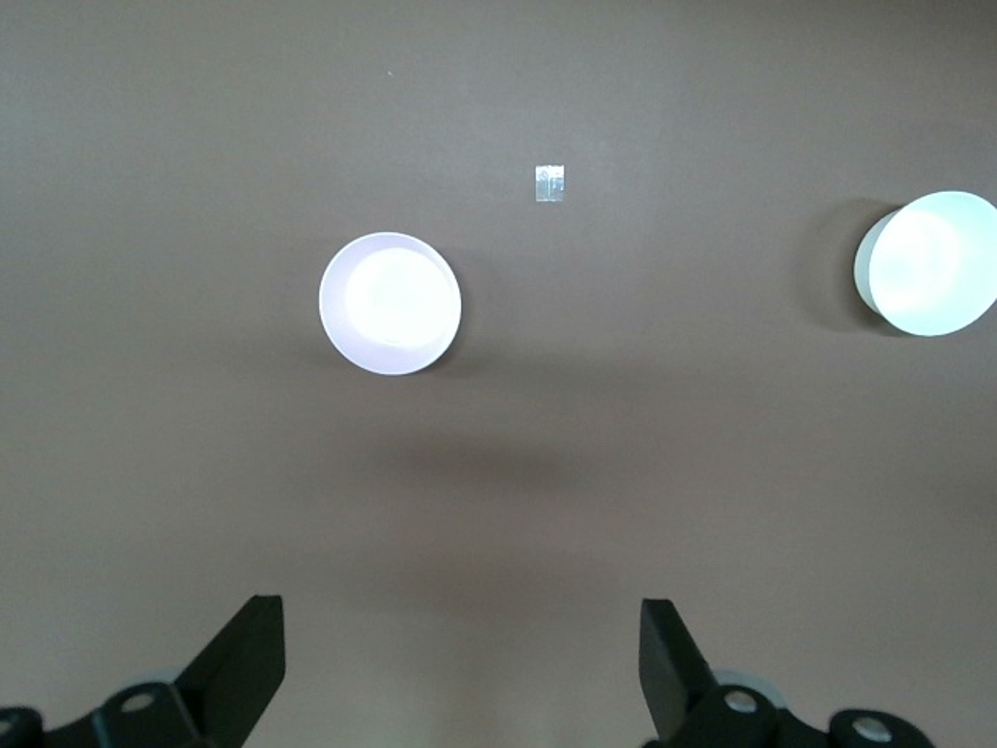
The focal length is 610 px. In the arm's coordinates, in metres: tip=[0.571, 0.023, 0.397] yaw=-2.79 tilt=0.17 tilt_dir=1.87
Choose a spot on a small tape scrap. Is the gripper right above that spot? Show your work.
Small tape scrap: pixel (550, 181)
Where the gripper would land: (495, 337)
Error right in the image ≈ 0.052 m
Error up in the image ≈ 0.138 m
Image right, in the arm's axes = (cos(yaw), sin(yaw)) = (cos(-2.79), sin(-2.79)) = (-0.939, -0.344)
Image up, in the arm's axes = (-sin(yaw), cos(yaw)) = (0.344, -0.939)
Move = error right × image right + error up × image up = 0.052 × (-0.939, -0.344) + 0.138 × (0.344, -0.939) = (-0.001, -0.147) m
Goal = tip + move = (0.571, 0.023) + (-0.001, -0.147) = (0.570, -0.124) m
Length of the move = √((-0.001)² + (-0.147)²) = 0.147 m
Lined up (within 0.02 m)? 0.147 ≥ 0.02, so no
